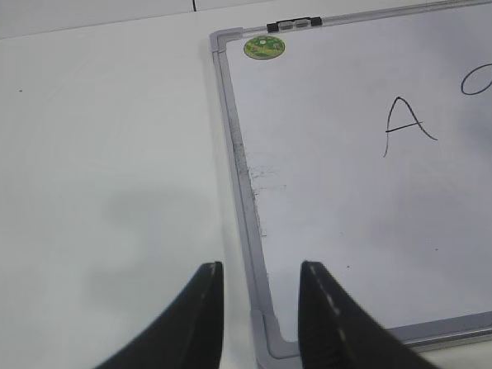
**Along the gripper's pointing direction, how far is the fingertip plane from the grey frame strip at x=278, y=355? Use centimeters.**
12.1 centimeters

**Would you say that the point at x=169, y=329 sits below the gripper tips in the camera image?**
Yes

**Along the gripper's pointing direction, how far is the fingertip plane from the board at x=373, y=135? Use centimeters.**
30.4 centimeters

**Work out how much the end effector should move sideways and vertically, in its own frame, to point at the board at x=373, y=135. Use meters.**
Right 0.118 meters; down 0.029 meters

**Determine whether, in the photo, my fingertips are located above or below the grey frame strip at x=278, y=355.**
Above

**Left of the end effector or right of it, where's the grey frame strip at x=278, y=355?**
Right

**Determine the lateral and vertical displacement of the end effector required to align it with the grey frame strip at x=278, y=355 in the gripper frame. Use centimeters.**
Right 1.4 centimeters; down 14.0 centimeters

